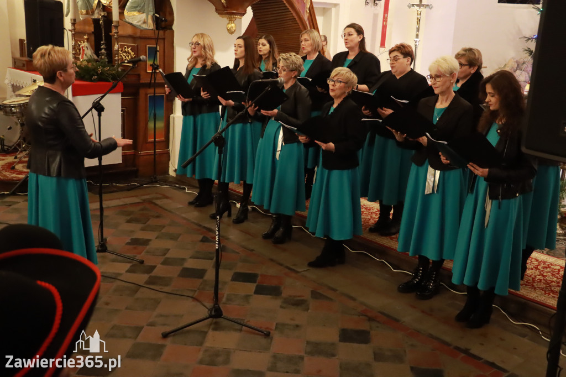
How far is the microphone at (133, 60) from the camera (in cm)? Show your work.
Edges: (120, 62), (146, 57)
Physical span across the line of sight ≈ 22.9 cm
Span in the image = √((146 - 120)² + (62 - 57)²) = 26 px
Focal length ≈ 560 px
Depth = focal length × physical span / span in the image = 560 × 22.9 / 26 = 493.2 cm
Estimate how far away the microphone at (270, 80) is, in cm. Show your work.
Edges: (252, 81), (283, 83)
Physical span across the line of sight ≈ 22.2 cm
Span in the image = √((283 - 252)² + (83 - 81)²) = 31 px
Depth = focal length × physical span / span in the image = 560 × 22.2 / 31 = 401.0 cm
